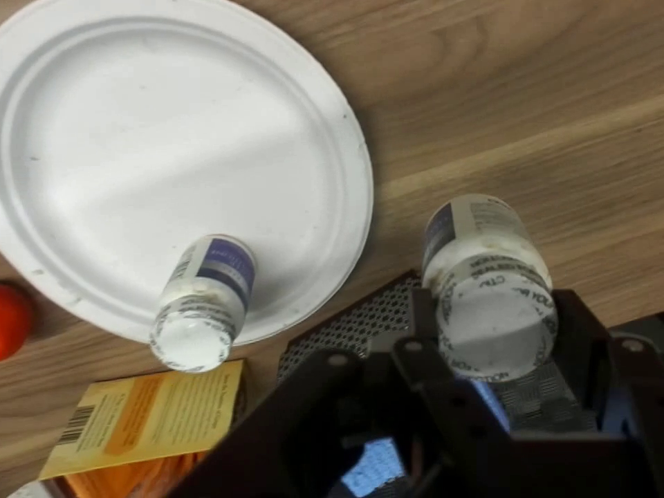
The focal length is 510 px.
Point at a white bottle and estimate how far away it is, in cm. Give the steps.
Position in the image: (207, 292)
Endpoints: (163, 293), (245, 313)
Size in the image = sqrt((245 - 163)^2 + (313 - 293)^2) = 84 px
Real size ≈ 4.3 cm
Depth = focal length * real size / size in the image = 510 * 4.3 / 84 = 26.1 cm
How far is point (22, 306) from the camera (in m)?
0.312
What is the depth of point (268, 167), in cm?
30.4
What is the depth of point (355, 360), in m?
0.120
